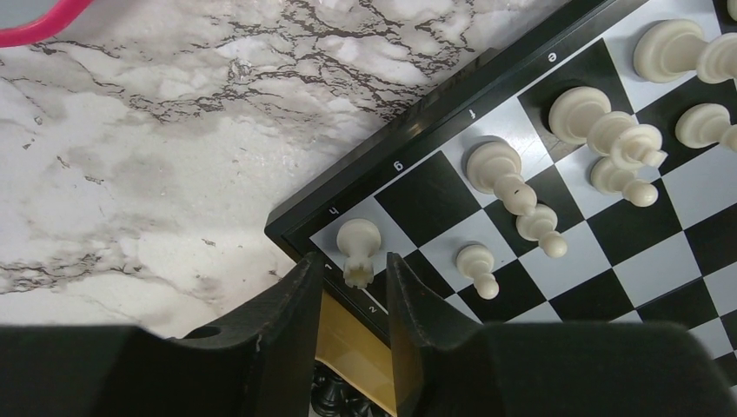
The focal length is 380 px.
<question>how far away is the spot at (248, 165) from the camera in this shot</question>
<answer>159 mm</answer>
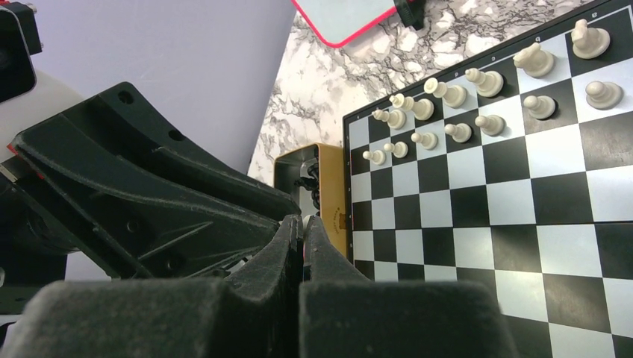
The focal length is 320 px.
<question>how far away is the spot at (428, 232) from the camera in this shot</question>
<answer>291 mm</answer>
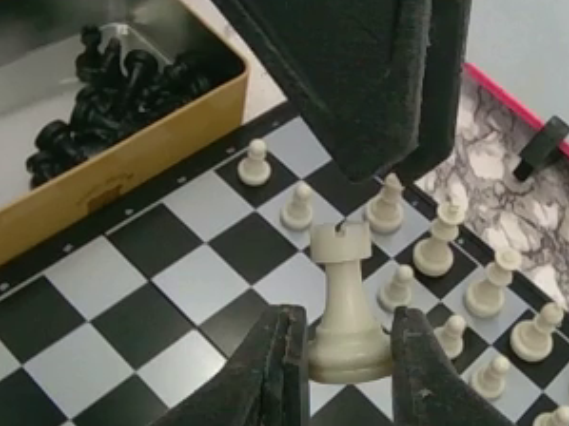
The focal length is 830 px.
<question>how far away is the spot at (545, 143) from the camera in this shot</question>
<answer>443 mm</answer>
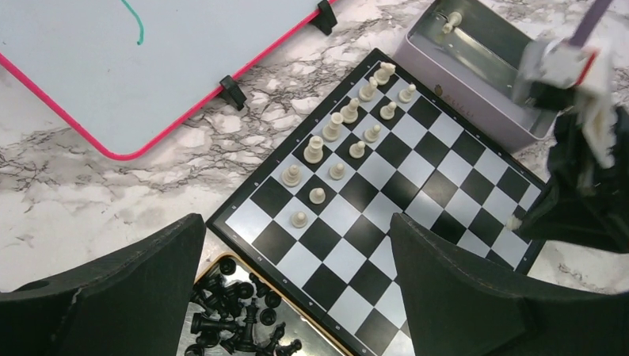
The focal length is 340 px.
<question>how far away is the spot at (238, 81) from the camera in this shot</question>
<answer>390 mm</answer>
